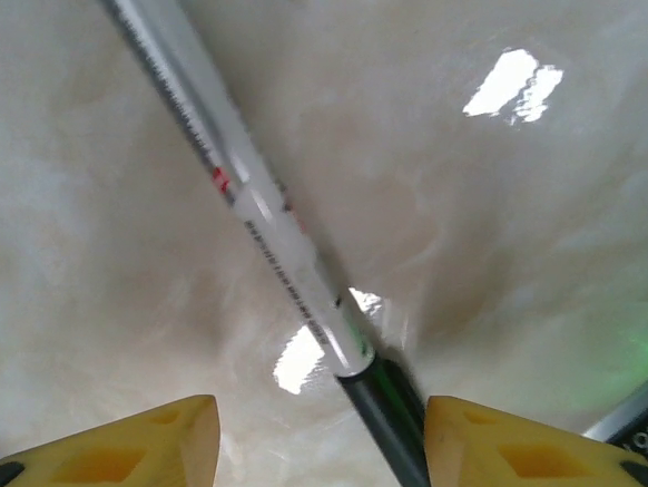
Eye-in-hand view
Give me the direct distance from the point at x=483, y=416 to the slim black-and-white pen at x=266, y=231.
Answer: 0.053 meters
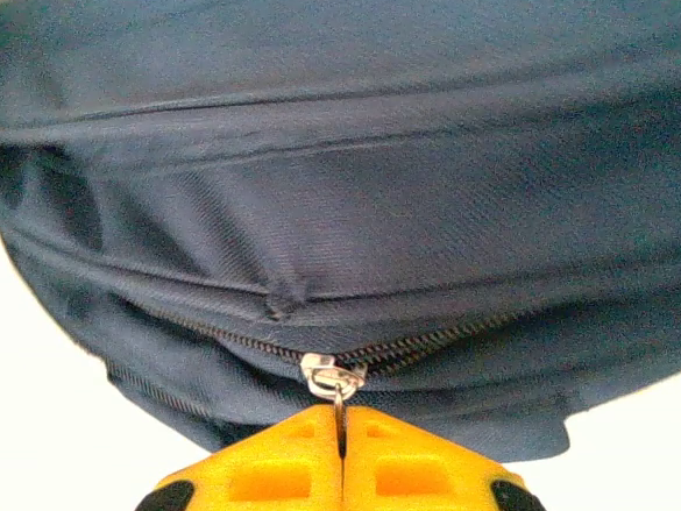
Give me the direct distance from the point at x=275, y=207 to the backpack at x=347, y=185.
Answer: 0.030 meters
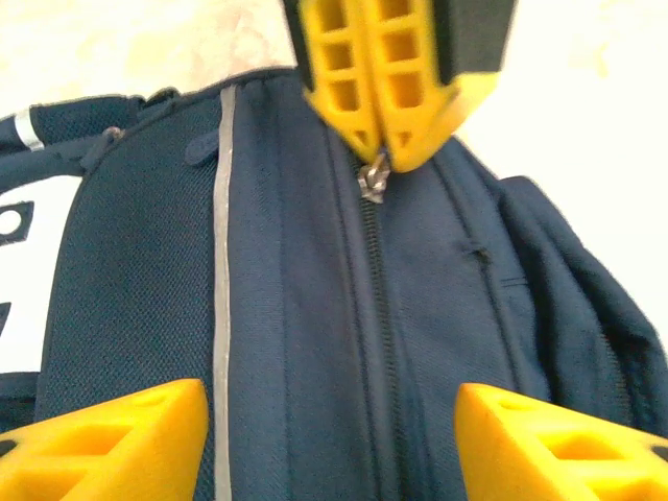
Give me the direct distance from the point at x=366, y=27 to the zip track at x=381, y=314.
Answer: 0.080 meters
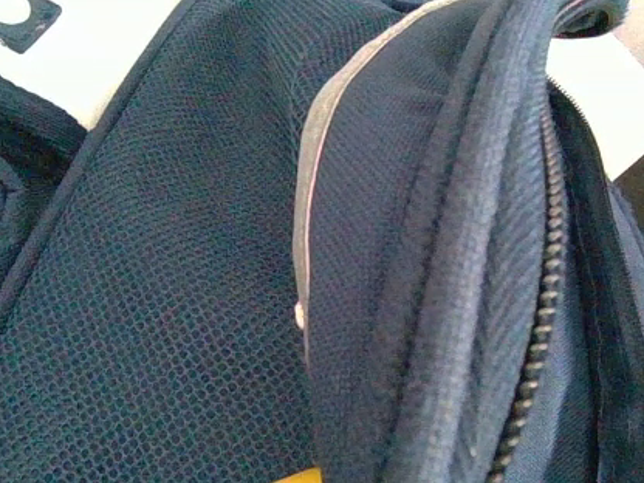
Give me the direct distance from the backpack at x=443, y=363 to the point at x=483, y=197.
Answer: 0.022 meters
